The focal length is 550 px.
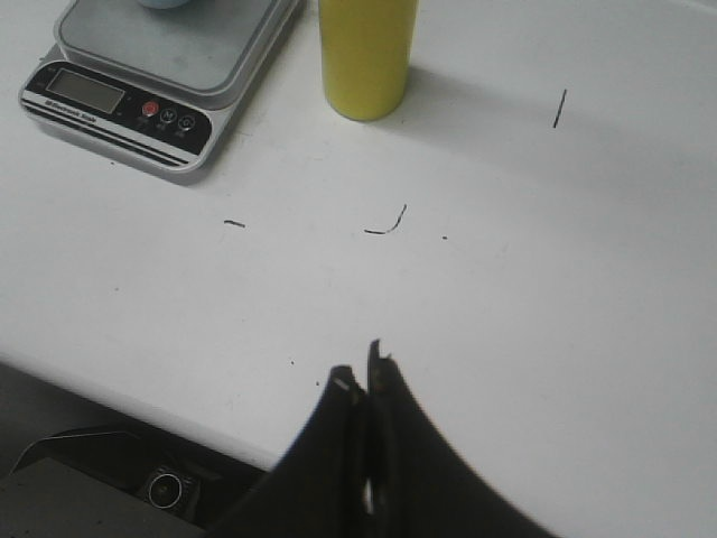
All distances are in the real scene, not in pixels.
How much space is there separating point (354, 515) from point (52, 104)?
0.413 m

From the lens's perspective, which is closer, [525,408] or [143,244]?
[525,408]

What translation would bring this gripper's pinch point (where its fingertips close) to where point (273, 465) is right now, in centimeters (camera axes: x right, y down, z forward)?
(-5.2, 9.4, 21.6)

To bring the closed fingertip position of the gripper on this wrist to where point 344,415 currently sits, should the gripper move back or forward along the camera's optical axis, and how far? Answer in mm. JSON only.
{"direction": "back", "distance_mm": 26}

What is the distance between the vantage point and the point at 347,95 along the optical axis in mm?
398

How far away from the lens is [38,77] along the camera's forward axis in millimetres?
404

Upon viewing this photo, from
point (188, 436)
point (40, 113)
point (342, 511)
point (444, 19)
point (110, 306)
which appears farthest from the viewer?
point (444, 19)

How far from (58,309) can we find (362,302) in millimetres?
198

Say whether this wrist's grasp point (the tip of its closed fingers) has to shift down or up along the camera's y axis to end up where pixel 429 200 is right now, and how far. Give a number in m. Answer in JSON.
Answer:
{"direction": "up", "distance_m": 0.073}

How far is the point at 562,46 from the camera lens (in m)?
0.454

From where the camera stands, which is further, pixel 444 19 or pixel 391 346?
pixel 444 19

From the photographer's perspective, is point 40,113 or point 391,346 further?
point 40,113

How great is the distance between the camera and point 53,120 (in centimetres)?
39.4

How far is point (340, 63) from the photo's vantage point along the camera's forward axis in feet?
1.205

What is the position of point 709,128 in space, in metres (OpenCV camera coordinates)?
(0.273, -0.098, 0.428)

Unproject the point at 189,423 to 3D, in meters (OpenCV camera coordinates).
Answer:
(-0.101, 0.102, 0.340)

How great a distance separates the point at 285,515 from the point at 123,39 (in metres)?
0.413

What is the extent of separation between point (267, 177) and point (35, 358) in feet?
0.625

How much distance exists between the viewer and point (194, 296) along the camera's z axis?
369mm

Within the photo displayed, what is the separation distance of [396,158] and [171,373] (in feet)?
0.711

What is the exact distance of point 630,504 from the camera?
32.8 cm

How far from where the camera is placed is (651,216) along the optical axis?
400 mm

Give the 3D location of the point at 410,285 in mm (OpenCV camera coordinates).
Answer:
(38, 20, 377)

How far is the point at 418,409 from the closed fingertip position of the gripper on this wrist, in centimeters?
2.7

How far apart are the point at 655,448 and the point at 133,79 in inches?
16.67

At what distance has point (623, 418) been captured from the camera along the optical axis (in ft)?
1.136

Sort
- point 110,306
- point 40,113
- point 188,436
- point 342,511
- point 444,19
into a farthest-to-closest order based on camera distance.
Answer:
1. point 444,19
2. point 40,113
3. point 110,306
4. point 188,436
5. point 342,511
